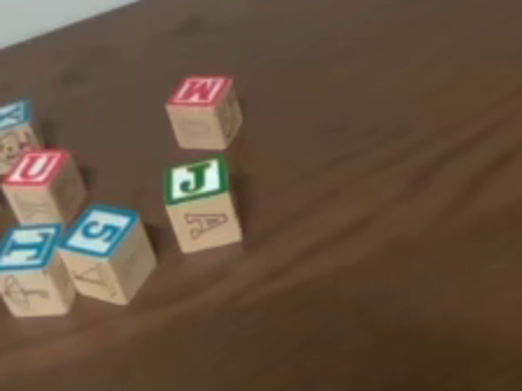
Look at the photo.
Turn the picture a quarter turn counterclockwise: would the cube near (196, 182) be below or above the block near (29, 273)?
Above
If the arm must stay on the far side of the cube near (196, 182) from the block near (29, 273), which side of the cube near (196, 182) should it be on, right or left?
Right
